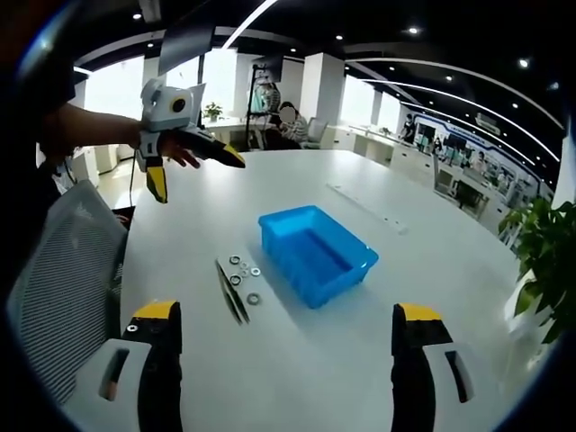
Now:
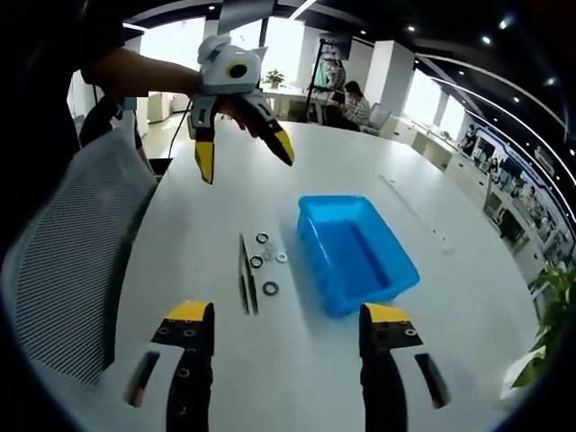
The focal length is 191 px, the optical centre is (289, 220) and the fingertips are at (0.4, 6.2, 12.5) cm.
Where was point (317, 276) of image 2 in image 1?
[290, 279]
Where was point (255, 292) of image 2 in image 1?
[242, 305]
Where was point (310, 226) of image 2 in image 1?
[273, 240]
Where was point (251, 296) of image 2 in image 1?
[239, 308]
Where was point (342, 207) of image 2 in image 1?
[297, 218]
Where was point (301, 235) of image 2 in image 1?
[267, 249]
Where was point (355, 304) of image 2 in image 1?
[328, 292]
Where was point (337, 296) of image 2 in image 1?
[310, 287]
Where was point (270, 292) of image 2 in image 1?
[254, 301]
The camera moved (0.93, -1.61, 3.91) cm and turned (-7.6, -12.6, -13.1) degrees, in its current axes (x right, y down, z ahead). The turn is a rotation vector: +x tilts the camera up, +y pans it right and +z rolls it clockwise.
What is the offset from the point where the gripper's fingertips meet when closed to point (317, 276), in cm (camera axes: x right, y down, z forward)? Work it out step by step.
In image 1: (290, 279)
Lens distortion: small
Without the rotation = (290, 279) rotated by (7.6, 12.6, 13.1) degrees = (321, 257)
Disparity in y = 257 - 276 = -19 px
Pixels from centre = 257 - 220 = 37 px
Depth = (focal length × move down - pixels from centre × move ahead) / disparity = (191 × (-1.61) - 37 × 3.91) / (-19) = (-307.51 - 144.67) / (-19) = -452.18 / (-19) = 23.8 cm
Right of the camera ≈ 3.6 cm
Down from the camera ≈ 7.4 cm
Offset = (right, down, depth) - fingertips = (3.6, 7.4, 23.8) - (0.4, 6.2, 12.5) = (3.2, 1.2, 11.3) cm
Would the fingertips close on that exact spot? no
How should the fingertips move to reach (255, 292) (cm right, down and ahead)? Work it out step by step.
In image 1: (242, 305)
Lens distortion: too large to triangulate
Depth ≈ 20.9 cm
Right of the camera ≈ -4.0 cm
Down from the camera ≈ 8.5 cm
Offset = (right, down, depth) - fingertips = (-4.0, 8.5, 20.9) - (0.4, 6.2, 12.5) = (-4.4, 2.3, 8.4) cm
Would the fingertips close on that exact spot? no
